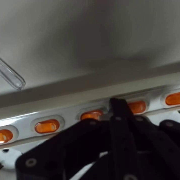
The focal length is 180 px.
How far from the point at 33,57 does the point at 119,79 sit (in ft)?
0.304

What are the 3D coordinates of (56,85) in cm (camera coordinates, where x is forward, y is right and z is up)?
(19.1, -3.5, 0.5)

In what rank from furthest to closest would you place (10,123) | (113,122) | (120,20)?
(120,20) > (10,123) > (113,122)

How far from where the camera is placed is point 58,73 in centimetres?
18.8

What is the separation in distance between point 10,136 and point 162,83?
0.483ft

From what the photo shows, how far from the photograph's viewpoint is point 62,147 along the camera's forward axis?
0.313 ft

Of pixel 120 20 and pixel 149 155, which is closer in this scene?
pixel 149 155

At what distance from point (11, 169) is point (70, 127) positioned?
0.043m

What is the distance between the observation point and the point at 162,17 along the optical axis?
0.190 meters

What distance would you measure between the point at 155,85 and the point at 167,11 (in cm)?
8.0

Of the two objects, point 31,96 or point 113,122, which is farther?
point 31,96

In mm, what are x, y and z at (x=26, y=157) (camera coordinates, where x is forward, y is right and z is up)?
(87, -30, -32)

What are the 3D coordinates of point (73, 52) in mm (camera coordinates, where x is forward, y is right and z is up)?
(184, -17, 38)

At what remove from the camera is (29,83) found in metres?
0.186

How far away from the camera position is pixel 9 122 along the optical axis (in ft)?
0.518

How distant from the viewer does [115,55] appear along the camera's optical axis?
19.3 centimetres

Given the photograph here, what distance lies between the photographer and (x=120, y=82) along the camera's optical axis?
0.668ft

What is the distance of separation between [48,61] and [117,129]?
0.351 ft

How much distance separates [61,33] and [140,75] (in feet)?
0.315

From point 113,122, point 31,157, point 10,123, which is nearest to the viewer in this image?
point 31,157

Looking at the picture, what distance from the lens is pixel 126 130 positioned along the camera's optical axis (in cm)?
10.7

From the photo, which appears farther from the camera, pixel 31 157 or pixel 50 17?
pixel 50 17

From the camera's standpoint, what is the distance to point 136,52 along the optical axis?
19.6 cm
